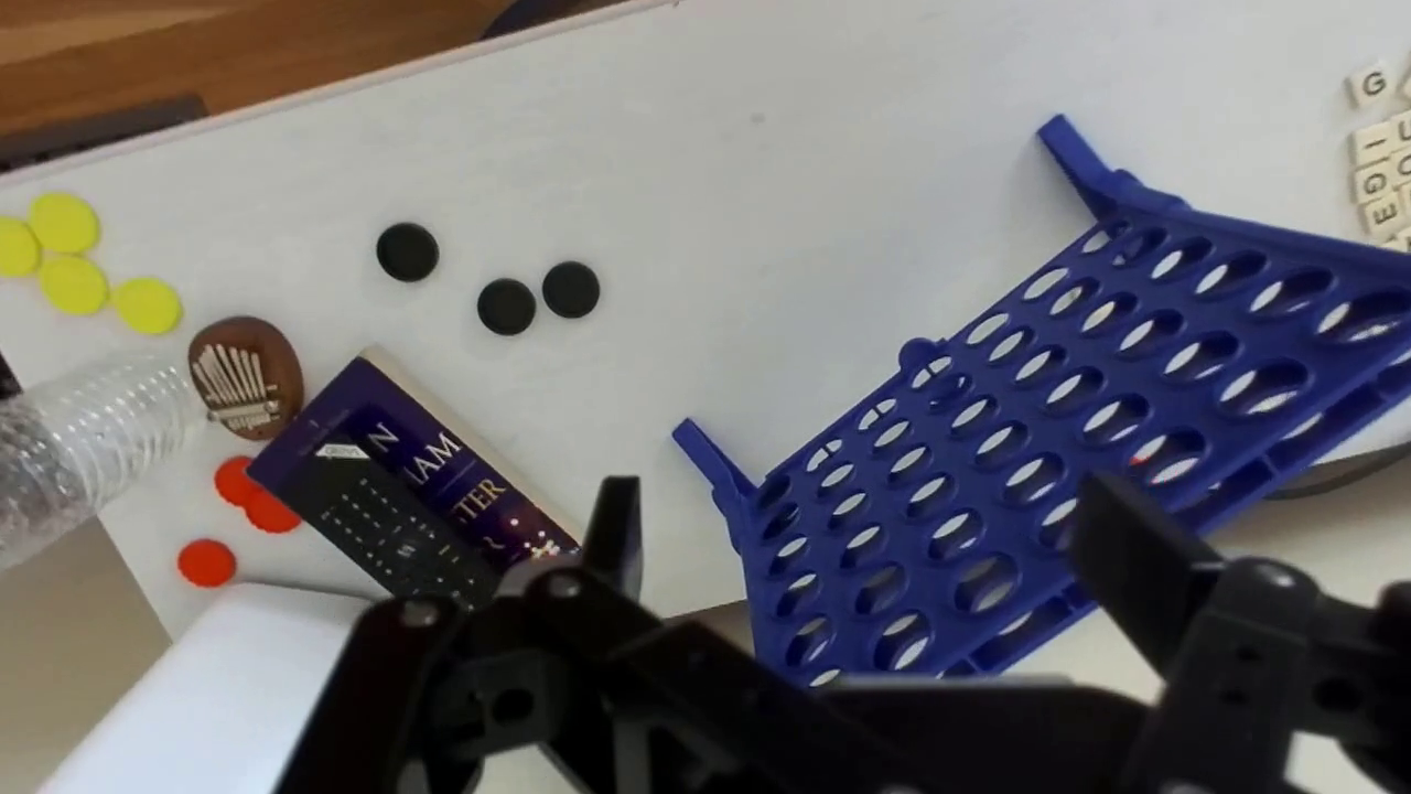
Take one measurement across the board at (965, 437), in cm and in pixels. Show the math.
True size ≈ 25.7 cm
Endpoints: (745, 586), (1277, 228)
Size in pixels = √((1277 - 745)² + (586 - 228)²) = 641 px
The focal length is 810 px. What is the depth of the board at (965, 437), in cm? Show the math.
Distance = focal length × true size / size in pixels = 810 × 25.7 / 641 = 32.5 cm
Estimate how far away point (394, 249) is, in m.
0.441
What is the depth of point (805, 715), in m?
0.083
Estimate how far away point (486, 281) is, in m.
0.453
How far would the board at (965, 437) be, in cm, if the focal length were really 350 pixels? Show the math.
Distance = focal length × true size / size in pixels = 350 × 25.7 / 641 = 14.0 cm
